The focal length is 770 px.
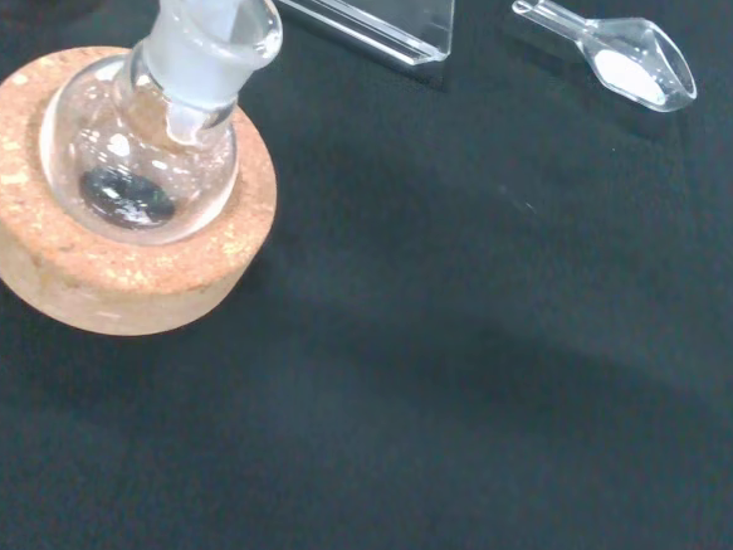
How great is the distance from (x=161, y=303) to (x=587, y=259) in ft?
0.617

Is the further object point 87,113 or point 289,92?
point 289,92

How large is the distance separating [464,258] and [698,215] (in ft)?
0.486

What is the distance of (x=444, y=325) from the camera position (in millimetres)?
270

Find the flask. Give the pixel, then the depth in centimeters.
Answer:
[143, 149], 19.0 centimeters

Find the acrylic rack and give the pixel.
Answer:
[376,15]

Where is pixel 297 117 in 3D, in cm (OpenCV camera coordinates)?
(-2.5, -5.8, 28.2)

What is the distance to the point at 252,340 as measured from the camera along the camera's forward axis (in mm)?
233

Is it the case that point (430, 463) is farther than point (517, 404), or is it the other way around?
point (517, 404)

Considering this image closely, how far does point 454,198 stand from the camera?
301 mm

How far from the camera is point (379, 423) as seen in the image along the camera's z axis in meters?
0.240

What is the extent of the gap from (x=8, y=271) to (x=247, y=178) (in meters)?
0.067

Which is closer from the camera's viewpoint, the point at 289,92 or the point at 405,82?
the point at 289,92

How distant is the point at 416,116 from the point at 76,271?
6.58 inches

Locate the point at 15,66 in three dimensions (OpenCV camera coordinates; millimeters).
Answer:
(-108, -64, 239)

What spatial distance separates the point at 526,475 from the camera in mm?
257

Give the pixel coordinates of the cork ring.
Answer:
(128, 267)

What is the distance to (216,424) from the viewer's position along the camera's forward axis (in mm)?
216

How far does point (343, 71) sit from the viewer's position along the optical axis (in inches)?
11.97

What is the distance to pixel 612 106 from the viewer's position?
37.9cm
